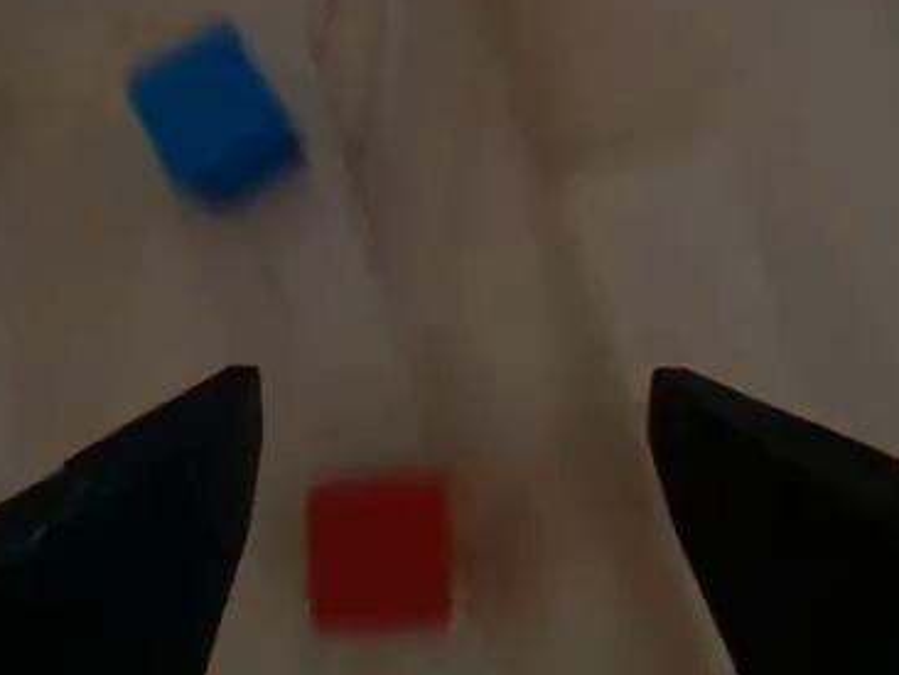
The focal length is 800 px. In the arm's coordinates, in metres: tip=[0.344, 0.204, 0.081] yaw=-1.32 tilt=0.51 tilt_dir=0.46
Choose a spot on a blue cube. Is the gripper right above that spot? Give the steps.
Blue cube: at (212, 109)
Going straight down, the gripper lands at: (469, 382)
Error right in the picture ≈ -0.057 m
Error up in the picture ≈ 0.062 m
Picture right, in the arm's axes = (cos(yaw), sin(yaw)) = (cos(-1.32), sin(-1.32)) = (0.248, -0.969)
Picture up, in the arm's axes = (-sin(yaw), cos(yaw)) = (0.969, 0.248)
Move = error right × picture right + error up × picture up = -0.057 × (0.248, -0.969) + 0.062 × (0.969, 0.248) = (0.046, 0.071) m
Target = tip + move = (0.344, 0.204) + (0.046, 0.071) = (0.390, 0.275) m
Length of the move = √(0.046² + 0.071²) = 0.085 m
Lined up (within 0.02 m)? 0.085 ≥ 0.02, so no
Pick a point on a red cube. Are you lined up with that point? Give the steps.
Red cube: at (379, 553)
Going straight down, the gripper lands at: (469, 382)
Error right in the picture ≈ -0.019 m
Error up in the picture ≈ -0.034 m
Picture right, in the arm's axes = (cos(yaw), sin(yaw)) = (cos(-1.32), sin(-1.32)) = (0.248, -0.969)
Picture up, in the arm's axes = (-sin(yaw), cos(yaw)) = (0.969, 0.248)
Move = error right × picture right + error up × picture up = -0.019 × (0.248, -0.969) + (-0.034) × (0.969, 0.248) = (-0.038, 0.010) m
Target = tip + move = (0.344, 0.204) + (-0.038, 0.010) = (0.306, 0.214) m
Length of the move = √((-0.038)² + 0.010²) = 0.039 m
Lined up (within 0.02 m)? 0.039 ≥ 0.02, so no
